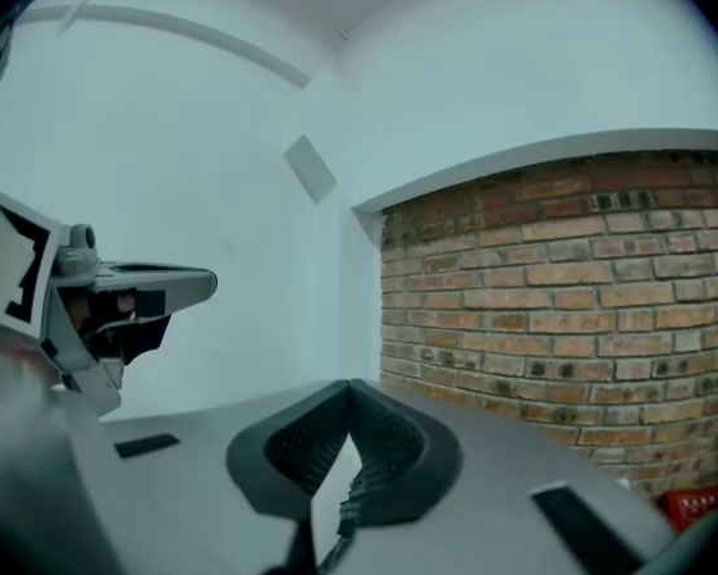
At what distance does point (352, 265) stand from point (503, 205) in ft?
1.68

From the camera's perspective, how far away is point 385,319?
72.4 centimetres

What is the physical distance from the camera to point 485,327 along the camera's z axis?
1.616 ft

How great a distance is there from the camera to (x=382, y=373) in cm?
71.1

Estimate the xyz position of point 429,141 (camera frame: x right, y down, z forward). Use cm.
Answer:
(20.8, -41.7, 46.3)

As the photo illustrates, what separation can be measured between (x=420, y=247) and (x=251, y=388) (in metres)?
0.73

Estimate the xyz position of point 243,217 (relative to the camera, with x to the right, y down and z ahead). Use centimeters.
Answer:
(-36.6, -22.6, 53.4)

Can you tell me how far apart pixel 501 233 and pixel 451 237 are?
0.15 metres

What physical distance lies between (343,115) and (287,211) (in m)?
0.52

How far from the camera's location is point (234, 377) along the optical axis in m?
0.48

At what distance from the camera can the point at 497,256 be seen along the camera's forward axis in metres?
0.48

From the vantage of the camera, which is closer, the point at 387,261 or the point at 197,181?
the point at 197,181

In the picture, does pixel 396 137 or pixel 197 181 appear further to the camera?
pixel 396 137

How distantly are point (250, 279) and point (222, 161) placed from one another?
1.333 ft

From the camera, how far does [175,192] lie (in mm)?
377

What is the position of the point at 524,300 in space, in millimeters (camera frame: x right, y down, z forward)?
(436, 35, 429)

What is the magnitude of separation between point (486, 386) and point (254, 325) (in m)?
0.71

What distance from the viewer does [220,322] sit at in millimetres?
474

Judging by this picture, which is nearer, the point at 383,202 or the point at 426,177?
the point at 426,177

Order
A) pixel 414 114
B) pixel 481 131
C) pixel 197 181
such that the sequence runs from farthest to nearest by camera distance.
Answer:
pixel 414 114
pixel 197 181
pixel 481 131

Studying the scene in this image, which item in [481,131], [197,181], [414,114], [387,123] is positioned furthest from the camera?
[387,123]

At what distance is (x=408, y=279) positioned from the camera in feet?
2.21

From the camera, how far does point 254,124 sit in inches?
21.27
